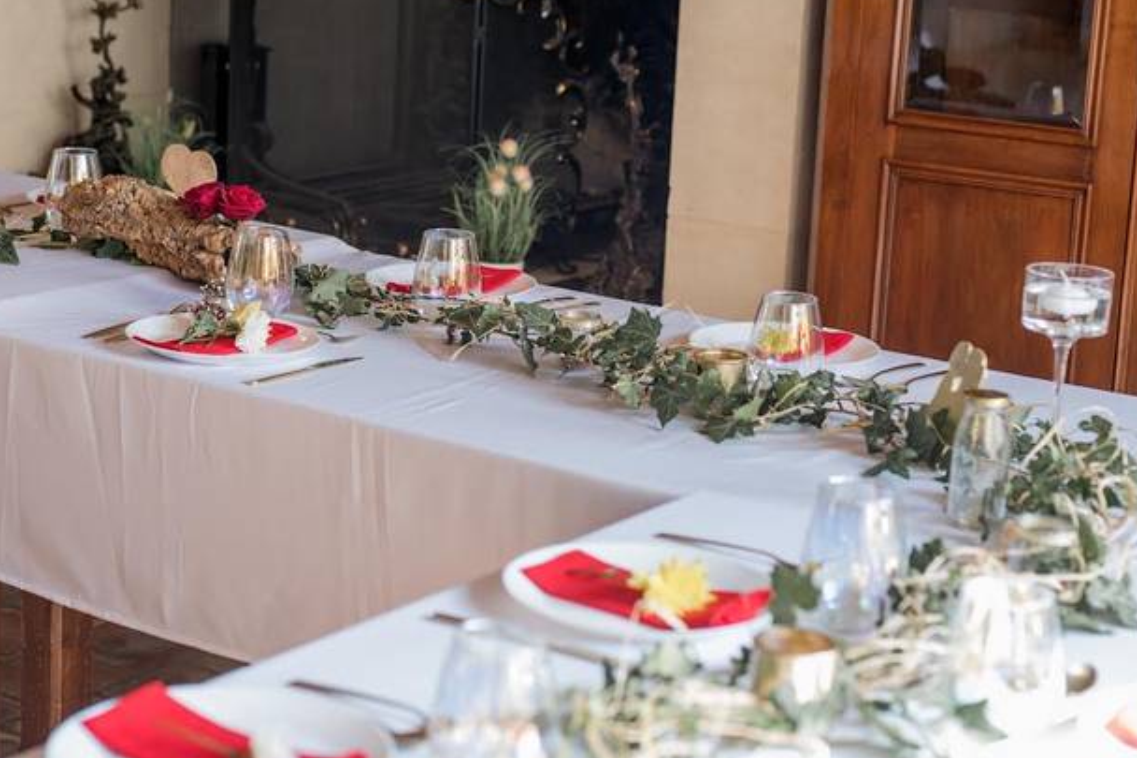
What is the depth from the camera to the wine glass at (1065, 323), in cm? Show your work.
Edges: (1073, 262), (1055, 426)
Actual span parallel to the image plane ≈ 17.8 cm
Apparent span = sqrt((1073 - 1055)^2 + (426 - 262)^2) = 165 px
Focal length ≈ 2110 px
Depth = focal length * actual span / apparent span = 2110 * 17.8 / 165 = 227.6 cm
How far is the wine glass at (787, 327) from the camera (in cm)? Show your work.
Edges: (787, 290), (787, 372)
Actual span parallel to the image plane ≈ 9.8 cm
Apparent span = 372 - 290 = 82 px
Depth = focal length * actual span / apparent span = 2110 * 9.8 / 82 = 252.2 cm
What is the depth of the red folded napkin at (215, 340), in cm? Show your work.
Edges: (136, 342), (299, 332)
Actual span parallel to the image plane ≈ 20.7 cm
Apparent span = sqrt((299 - 136)^2 + (342 - 332)^2) = 163 px
Depth = focal length * actual span / apparent span = 2110 * 20.7 / 163 = 268.0 cm
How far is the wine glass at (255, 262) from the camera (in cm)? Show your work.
Edges: (268, 223), (268, 314)
Actual span parallel to the image plane ≈ 11.8 cm
Apparent span = 314 - 223 = 91 px
Depth = focal length * actual span / apparent span = 2110 * 11.8 / 91 = 273.6 cm
